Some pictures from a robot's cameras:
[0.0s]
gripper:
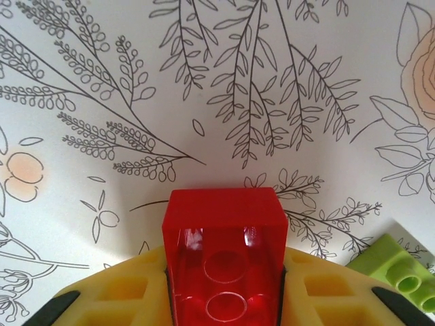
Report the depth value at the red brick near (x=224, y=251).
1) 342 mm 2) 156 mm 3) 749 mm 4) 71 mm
4
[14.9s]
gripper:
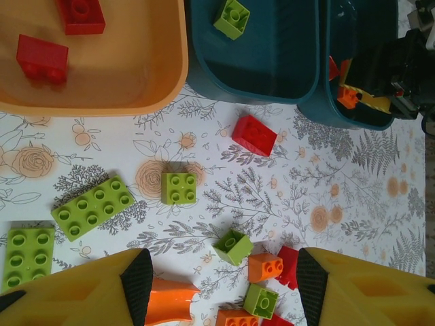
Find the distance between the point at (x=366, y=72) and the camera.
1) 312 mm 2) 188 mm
1
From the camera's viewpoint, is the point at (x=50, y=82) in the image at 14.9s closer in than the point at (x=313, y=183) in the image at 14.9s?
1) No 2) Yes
2
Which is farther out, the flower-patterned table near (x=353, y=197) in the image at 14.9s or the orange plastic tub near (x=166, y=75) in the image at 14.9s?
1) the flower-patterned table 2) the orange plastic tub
1
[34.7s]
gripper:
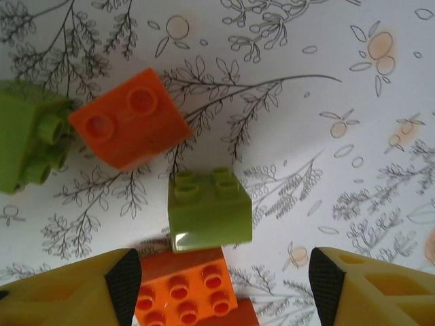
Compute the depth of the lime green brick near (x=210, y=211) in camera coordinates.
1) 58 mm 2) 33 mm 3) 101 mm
3
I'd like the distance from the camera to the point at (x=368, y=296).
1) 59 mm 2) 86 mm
1
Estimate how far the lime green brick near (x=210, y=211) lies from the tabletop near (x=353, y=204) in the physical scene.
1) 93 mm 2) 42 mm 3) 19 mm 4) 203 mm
1
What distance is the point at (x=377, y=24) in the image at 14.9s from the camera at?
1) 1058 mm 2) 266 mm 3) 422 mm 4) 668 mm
3
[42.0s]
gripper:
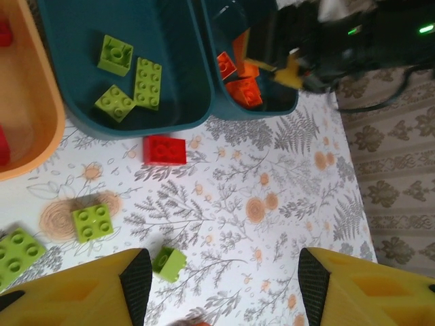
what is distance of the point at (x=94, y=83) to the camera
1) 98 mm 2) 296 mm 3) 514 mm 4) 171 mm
2
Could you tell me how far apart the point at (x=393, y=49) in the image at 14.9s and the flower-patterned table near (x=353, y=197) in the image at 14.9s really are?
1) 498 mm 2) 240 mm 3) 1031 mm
2
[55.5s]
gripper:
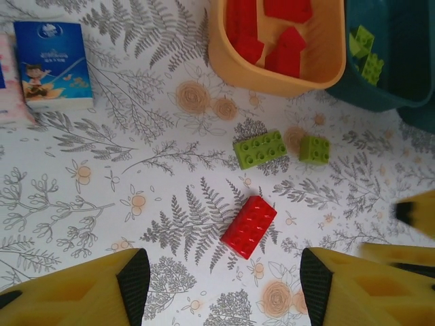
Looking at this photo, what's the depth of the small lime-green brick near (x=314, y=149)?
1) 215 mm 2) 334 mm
2
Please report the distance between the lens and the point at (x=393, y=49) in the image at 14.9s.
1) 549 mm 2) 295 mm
2
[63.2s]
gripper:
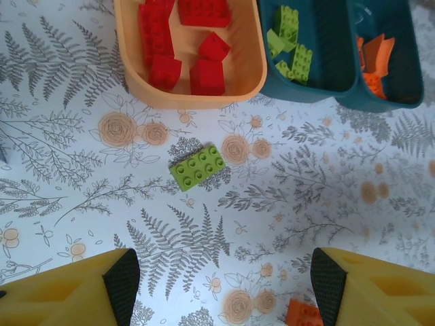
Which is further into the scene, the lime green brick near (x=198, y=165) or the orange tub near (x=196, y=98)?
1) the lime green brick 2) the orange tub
1
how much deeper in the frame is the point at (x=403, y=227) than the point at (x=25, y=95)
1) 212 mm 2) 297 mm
1
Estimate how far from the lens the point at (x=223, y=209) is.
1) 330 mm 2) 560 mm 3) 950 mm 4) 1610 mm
1
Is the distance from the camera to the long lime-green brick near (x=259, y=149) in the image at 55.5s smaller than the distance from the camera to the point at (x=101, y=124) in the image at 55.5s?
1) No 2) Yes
1
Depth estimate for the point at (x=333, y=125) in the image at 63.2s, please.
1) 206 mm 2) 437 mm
2
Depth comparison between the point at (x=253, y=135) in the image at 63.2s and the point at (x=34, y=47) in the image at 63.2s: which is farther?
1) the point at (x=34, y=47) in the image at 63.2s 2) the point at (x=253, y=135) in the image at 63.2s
2
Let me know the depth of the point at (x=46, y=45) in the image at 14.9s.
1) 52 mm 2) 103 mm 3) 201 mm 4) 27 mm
3
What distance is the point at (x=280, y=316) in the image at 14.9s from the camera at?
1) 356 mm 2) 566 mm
1
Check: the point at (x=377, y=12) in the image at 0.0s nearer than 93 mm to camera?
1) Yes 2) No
1
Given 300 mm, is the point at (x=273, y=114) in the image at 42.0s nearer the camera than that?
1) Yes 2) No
2
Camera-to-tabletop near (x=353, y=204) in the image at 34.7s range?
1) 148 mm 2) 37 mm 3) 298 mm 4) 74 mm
1
